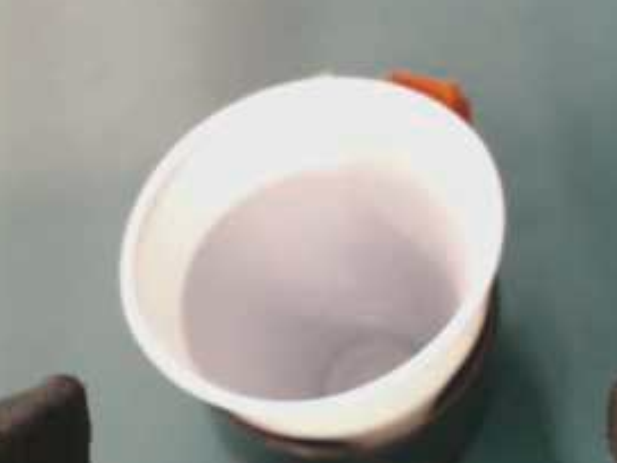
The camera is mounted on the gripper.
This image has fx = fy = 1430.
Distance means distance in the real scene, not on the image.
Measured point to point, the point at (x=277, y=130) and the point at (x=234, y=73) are 10.5 centimetres apart.
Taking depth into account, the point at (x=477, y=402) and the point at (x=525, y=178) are 8.6 centimetres apart.
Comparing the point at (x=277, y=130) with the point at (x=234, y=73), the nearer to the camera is the point at (x=277, y=130).
